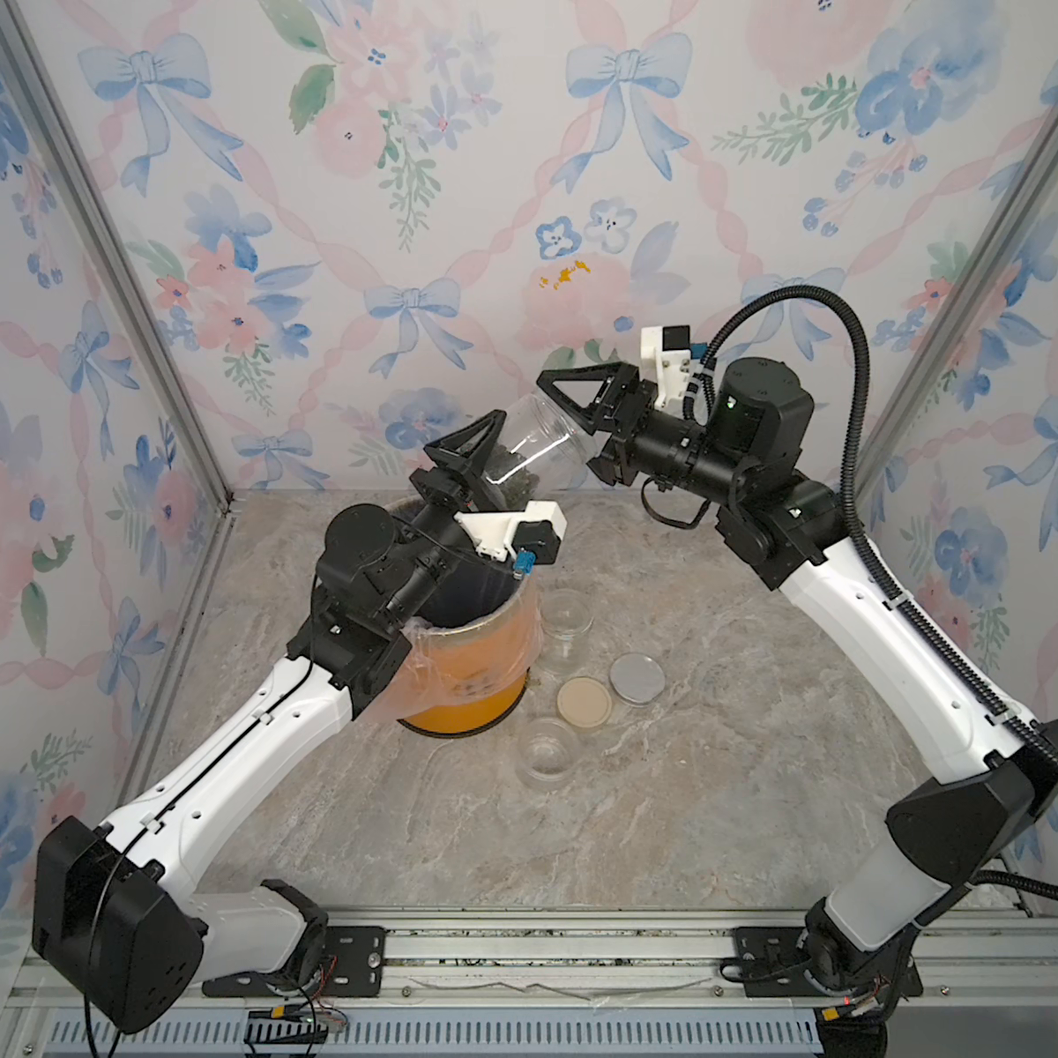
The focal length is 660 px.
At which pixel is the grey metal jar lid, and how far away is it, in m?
(633, 678), 0.992 m
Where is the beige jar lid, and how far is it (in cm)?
(584, 701), 95.8 cm
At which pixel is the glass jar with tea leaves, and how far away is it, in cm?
(569, 623), 93.0 cm
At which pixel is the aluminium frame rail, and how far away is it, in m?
(444, 982), 0.750 m
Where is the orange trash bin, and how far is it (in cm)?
(475, 716), 94.0 cm
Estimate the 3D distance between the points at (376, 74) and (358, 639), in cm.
67.5
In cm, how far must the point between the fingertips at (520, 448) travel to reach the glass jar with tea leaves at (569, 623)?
36.1
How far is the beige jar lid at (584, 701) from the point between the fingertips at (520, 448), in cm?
46.0
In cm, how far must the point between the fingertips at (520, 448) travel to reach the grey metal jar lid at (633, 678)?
49.0
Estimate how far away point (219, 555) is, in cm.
117.2
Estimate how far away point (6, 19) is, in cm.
69.5
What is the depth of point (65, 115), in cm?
78.7
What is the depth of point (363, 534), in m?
0.506
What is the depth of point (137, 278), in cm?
93.5
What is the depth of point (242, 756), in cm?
46.4
